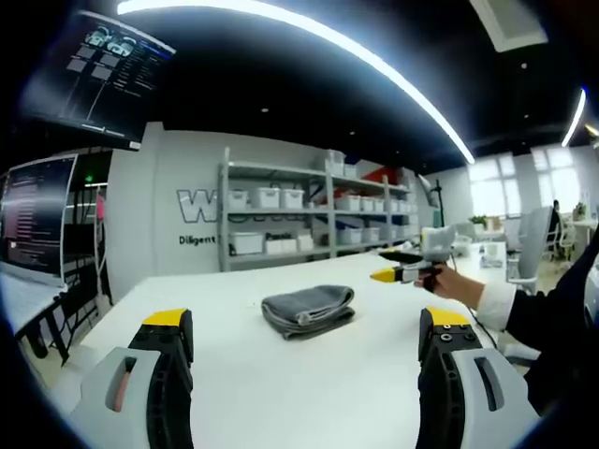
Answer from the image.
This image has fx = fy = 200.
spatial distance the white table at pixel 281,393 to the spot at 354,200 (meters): 3.25
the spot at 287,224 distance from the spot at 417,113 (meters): 3.27
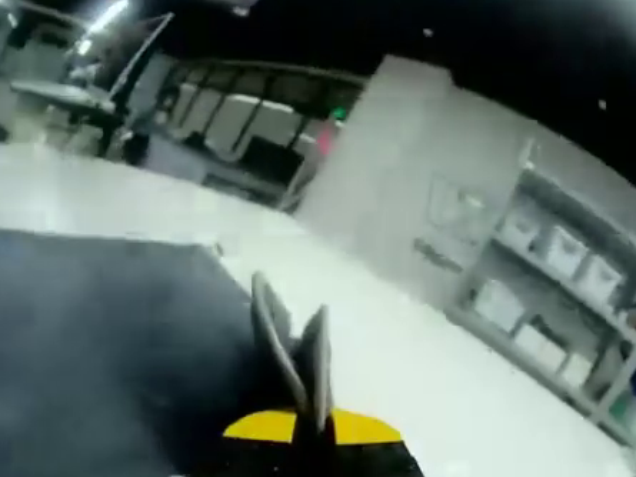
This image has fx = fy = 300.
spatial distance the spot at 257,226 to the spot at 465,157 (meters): 2.25
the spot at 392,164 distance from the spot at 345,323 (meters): 2.42
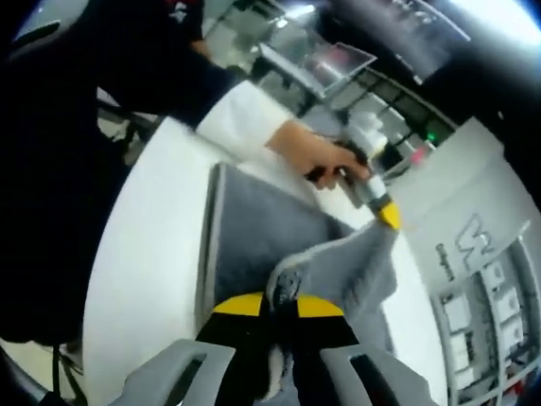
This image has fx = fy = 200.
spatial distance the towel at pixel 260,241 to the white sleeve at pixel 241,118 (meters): 0.16
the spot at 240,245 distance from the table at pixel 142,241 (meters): 0.09
